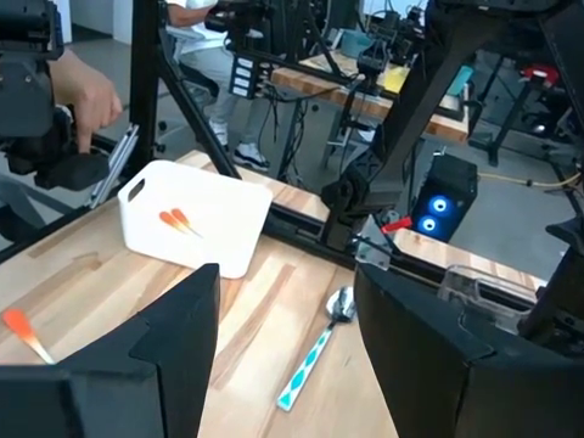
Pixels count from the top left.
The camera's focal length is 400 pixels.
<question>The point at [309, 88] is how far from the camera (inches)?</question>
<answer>65.0 in</answer>
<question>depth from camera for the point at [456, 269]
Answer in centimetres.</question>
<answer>68.1 cm</answer>
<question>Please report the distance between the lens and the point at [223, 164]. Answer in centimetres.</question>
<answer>62.2 cm</answer>
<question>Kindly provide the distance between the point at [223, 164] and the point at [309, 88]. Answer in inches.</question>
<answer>45.0 in</answer>
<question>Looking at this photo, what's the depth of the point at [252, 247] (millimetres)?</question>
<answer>522 mm</answer>
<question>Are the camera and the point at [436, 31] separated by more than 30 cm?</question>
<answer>Yes</answer>
